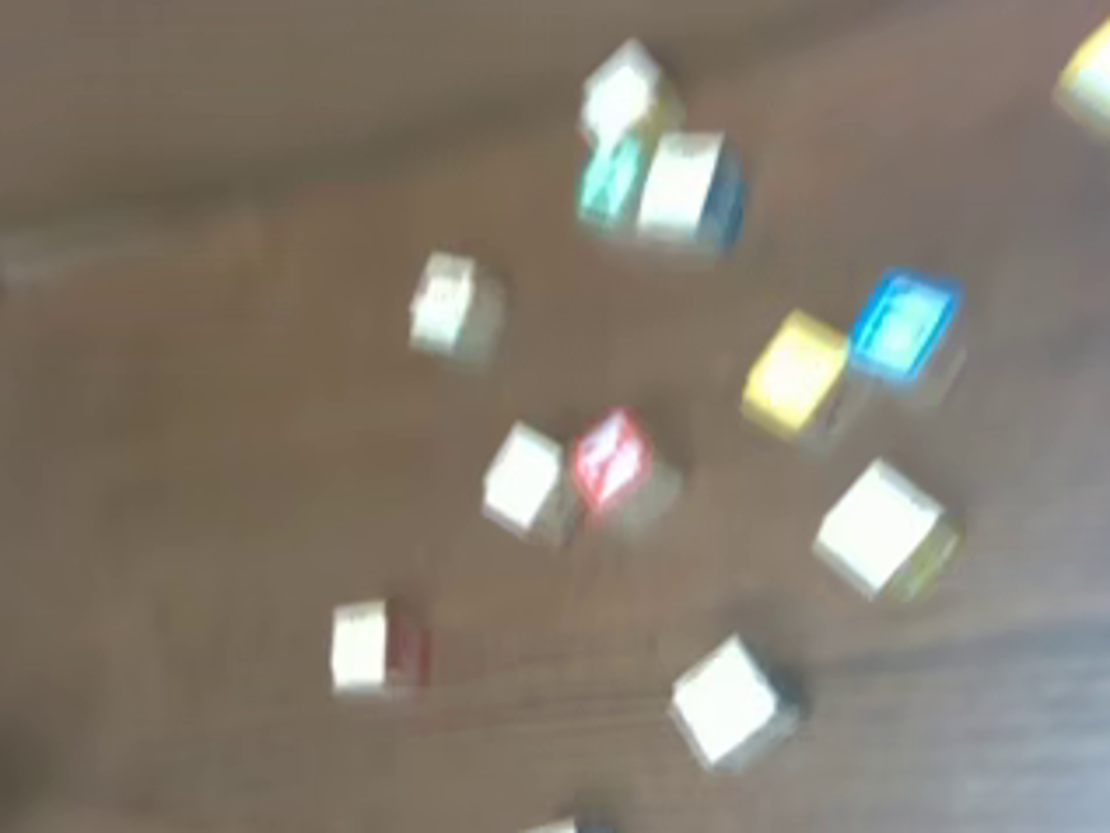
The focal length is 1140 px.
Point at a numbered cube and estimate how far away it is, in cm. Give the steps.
Pixel: (372, 635)
Opposite edges: (334, 647), (425, 647)
Size in the image = 425 - 334 = 91 px
True size: about 4.1 cm
Depth = focal length * true size / size in the image = 1140 * 4.1 / 91 = 51.4 cm
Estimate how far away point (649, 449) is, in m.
0.447
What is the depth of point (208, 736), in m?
0.602
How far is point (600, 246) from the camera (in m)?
0.522
